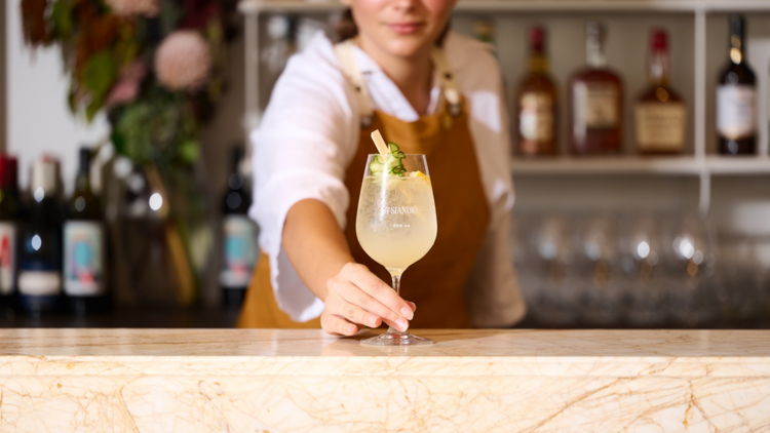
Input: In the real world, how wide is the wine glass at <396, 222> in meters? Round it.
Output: My estimate is 0.1 m.
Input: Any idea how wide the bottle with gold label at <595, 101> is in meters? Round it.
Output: That'd be about 0.1 m.
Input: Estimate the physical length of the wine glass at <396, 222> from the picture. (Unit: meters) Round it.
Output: Around 0.2 m, longest side.
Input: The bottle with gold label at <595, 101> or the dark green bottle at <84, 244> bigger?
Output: The dark green bottle, at its longest.
